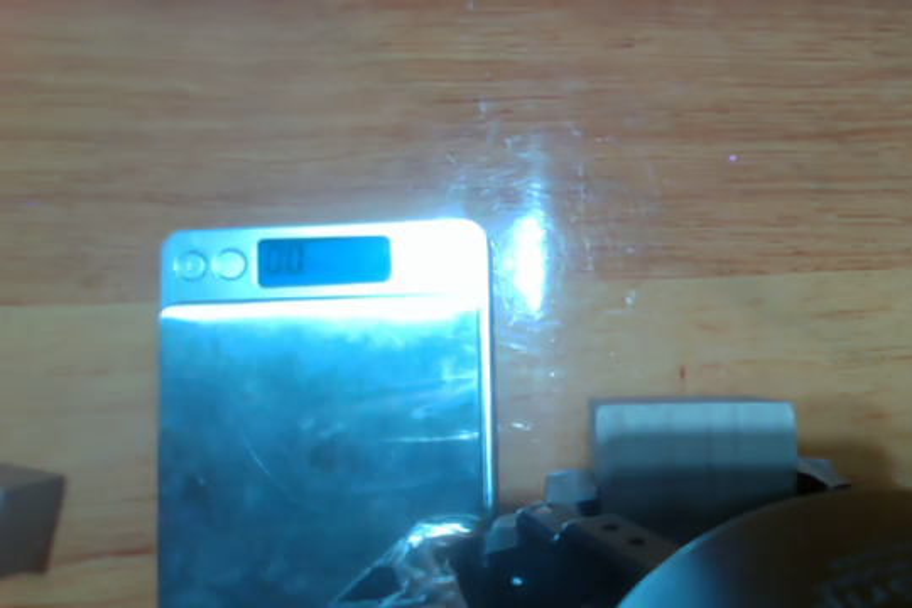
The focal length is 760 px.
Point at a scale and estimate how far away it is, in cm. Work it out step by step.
Pixel: (325, 320)
Edges: (161, 413), (492, 413)
Apparent span = 492 - 161 = 331 px
True span ≈ 10.4 cm
Depth = focal length × true span / apparent span = 760 × 10.4 / 331 = 23.9 cm
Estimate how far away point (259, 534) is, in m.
0.240
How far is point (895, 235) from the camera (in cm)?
25.9
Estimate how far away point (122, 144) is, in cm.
26.4
